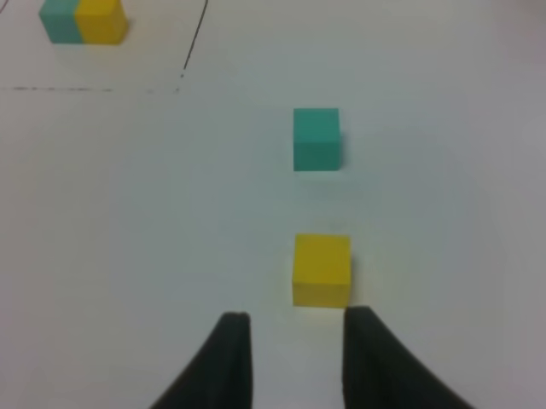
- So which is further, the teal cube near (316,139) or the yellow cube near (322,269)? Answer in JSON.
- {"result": "teal cube"}
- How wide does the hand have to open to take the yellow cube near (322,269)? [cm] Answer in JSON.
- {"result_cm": 3.8}
